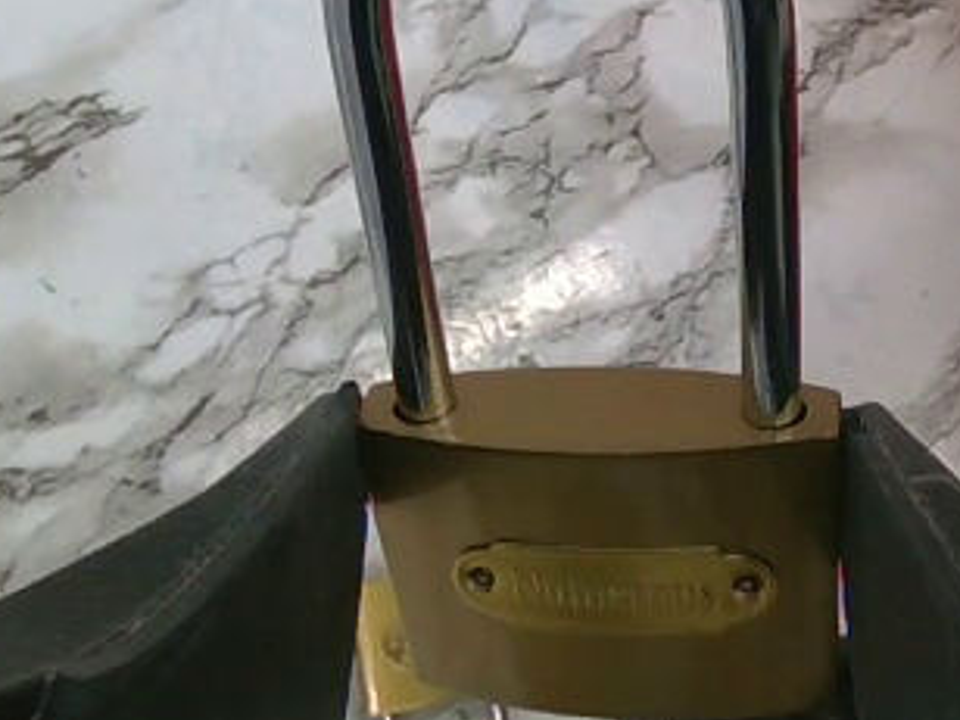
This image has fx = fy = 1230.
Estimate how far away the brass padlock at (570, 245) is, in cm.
13.0
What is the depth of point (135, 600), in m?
0.09
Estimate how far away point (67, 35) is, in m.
0.30
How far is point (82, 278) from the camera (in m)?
0.29
